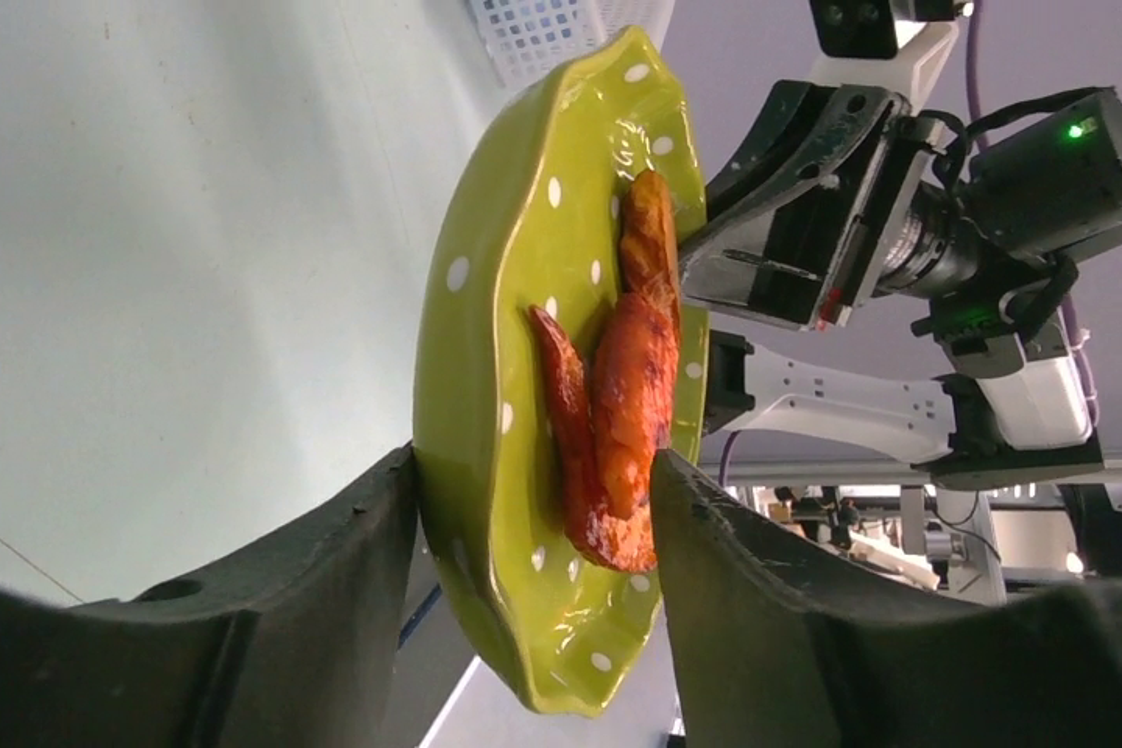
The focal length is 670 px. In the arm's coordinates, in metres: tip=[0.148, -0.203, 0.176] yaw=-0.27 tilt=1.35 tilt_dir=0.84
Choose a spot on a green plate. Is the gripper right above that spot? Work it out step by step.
Green plate: pixel (558, 614)
Spot straight below the gripper: (73, 477)
Error right in the image ≈ 0.043 m
Error up in the image ≈ -0.039 m
Image right, in the arm's axes = (cos(yaw), sin(yaw)) = (cos(-0.27), sin(-0.27)) = (0.964, -0.267)
Image up, in the arm's axes = (-sin(yaw), cos(yaw)) = (0.267, 0.964)
Move = error right * image right + error up * image up = 0.043 * (0.964, -0.267) + (-0.039) * (0.267, 0.964) = (0.031, -0.049) m
Goal = tip + move = (0.148, -0.203) + (0.031, -0.049) = (0.179, -0.252) m
Length of the move = sqrt(0.031^2 + (-0.049)^2) = 0.058 m
Lined up (within 0.02 m)? 0.058 >= 0.02, so no
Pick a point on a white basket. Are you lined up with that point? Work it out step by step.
White basket: pixel (539, 31)
Spot straight below the gripper: (73, 477)
Error right in the image ≈ 0.242 m
Error up in the image ≈ 0.323 m
Image right, in the arm's axes = (cos(yaw), sin(yaw)) = (cos(-0.27), sin(-0.27)) = (0.964, -0.267)
Image up, in the arm's axes = (-sin(yaw), cos(yaw)) = (0.267, 0.964)
Move = error right * image right + error up * image up = 0.242 * (0.964, -0.267) + 0.323 * (0.267, 0.964) = (0.320, 0.247) m
Goal = tip + move = (0.148, -0.203) + (0.320, 0.247) = (0.468, 0.044) m
Length of the move = sqrt(0.320^2 + 0.247^2) = 0.404 m
Lined up (within 0.02 m)? 0.404 >= 0.02, so no
